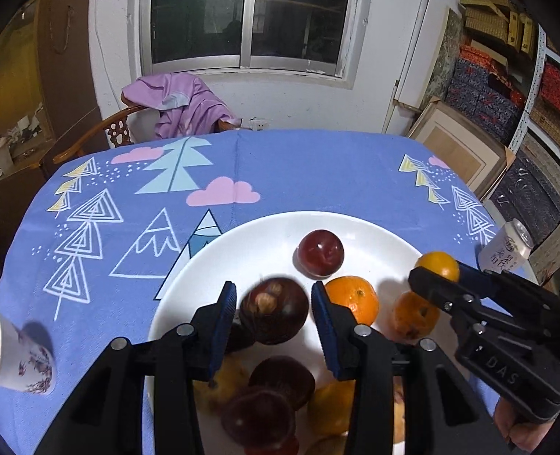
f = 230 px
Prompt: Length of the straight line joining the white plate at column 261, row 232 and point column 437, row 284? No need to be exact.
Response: 6 in

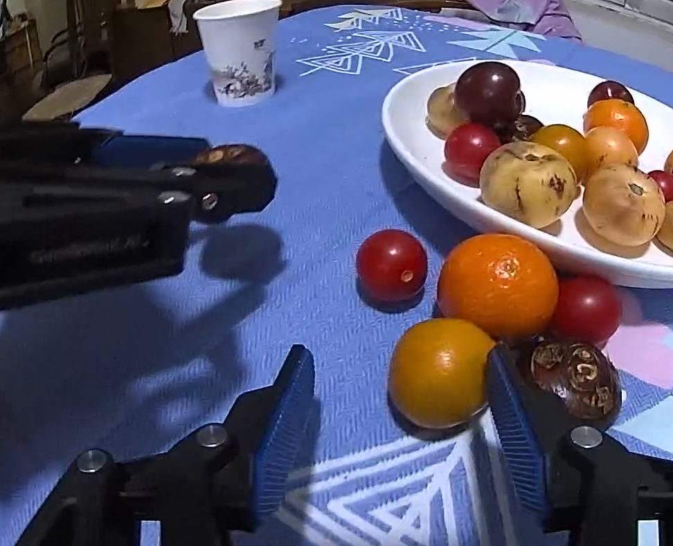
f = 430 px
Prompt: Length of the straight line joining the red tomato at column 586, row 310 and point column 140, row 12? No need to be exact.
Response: 67 in

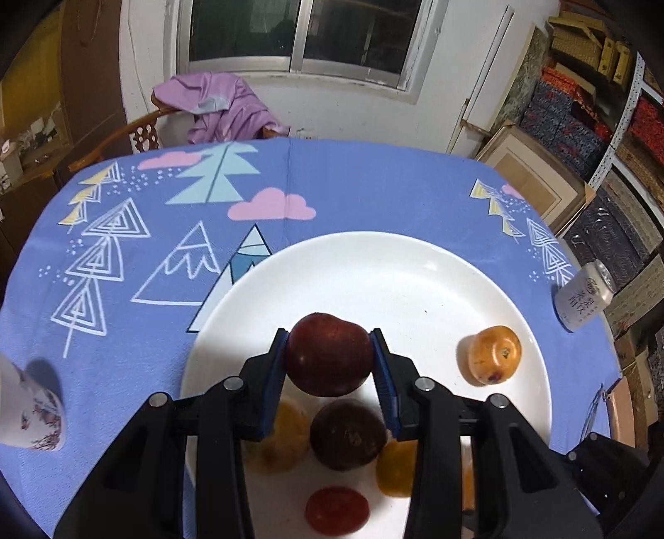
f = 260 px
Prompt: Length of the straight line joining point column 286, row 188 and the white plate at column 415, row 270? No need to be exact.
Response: 6 in

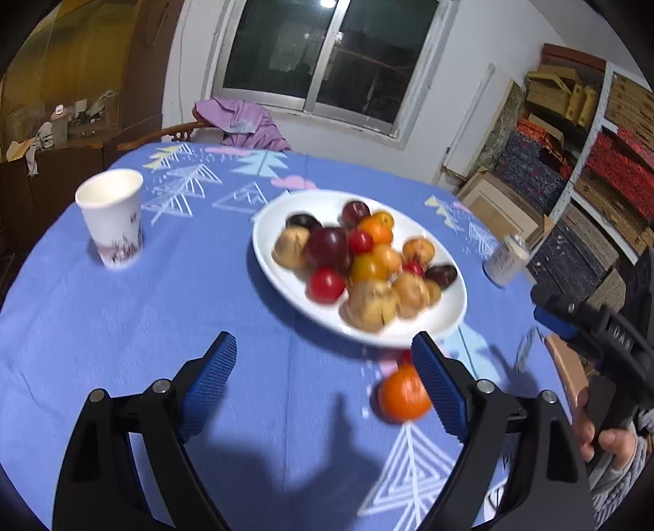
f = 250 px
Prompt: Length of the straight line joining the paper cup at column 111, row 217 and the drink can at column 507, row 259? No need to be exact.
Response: 21 in

